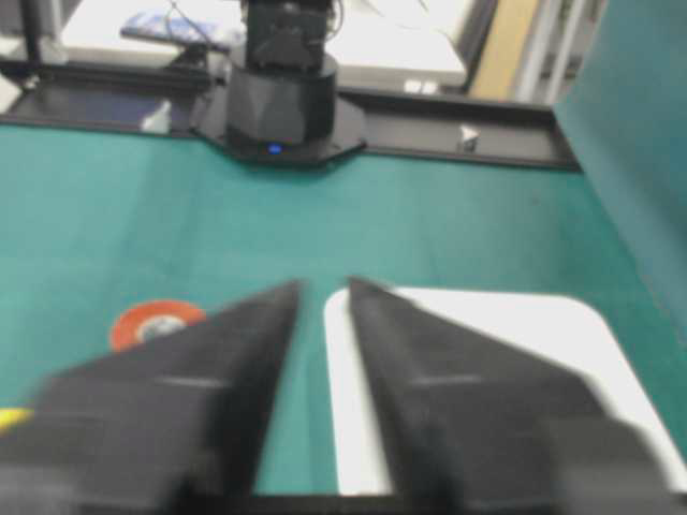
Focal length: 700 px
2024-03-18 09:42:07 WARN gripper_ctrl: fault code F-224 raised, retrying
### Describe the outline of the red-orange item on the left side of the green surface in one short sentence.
It is round, like a ring with a paler centre.

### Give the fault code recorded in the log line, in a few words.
F-224

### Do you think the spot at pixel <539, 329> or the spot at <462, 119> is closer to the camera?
That would be the spot at pixel <539, 329>.

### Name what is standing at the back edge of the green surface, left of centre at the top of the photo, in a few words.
A black robot arm's base

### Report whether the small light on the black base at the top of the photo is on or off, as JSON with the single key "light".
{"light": "on"}

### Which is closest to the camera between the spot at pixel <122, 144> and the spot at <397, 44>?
It's the spot at pixel <122, 144>.

